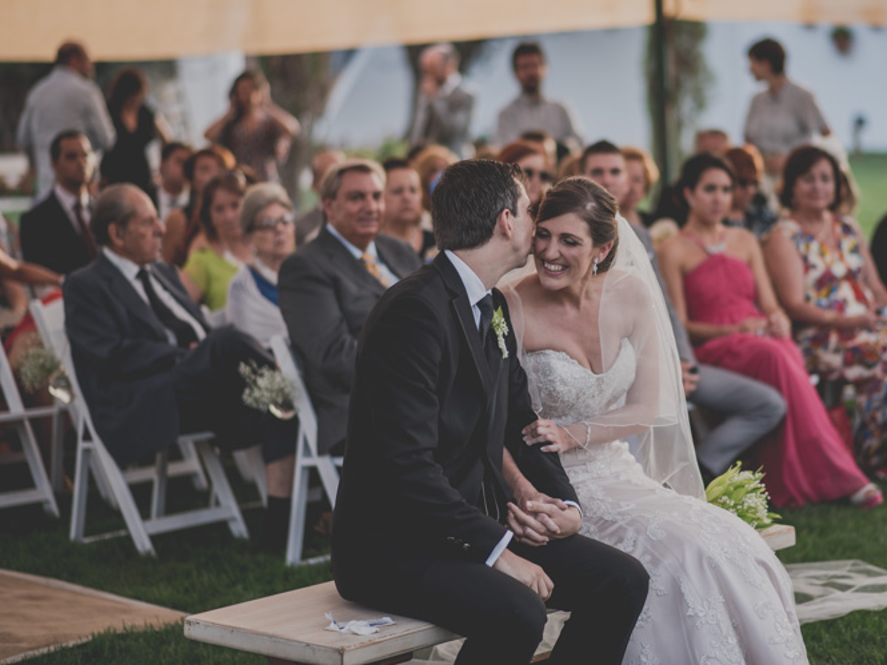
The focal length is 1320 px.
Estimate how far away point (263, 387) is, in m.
5.660
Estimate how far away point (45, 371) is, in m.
6.277
